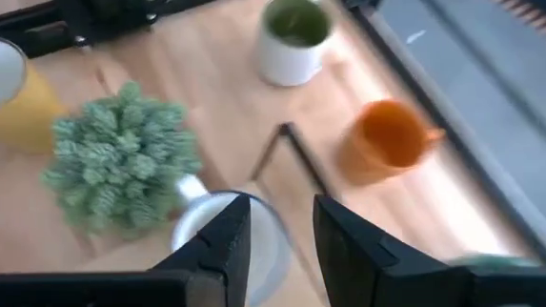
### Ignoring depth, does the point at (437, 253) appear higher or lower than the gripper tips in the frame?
Lower.

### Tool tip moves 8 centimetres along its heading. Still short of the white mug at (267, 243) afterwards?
Yes.

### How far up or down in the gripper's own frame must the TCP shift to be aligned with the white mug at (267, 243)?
9.2 centimetres down.

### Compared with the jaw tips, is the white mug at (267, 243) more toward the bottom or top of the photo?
Bottom.

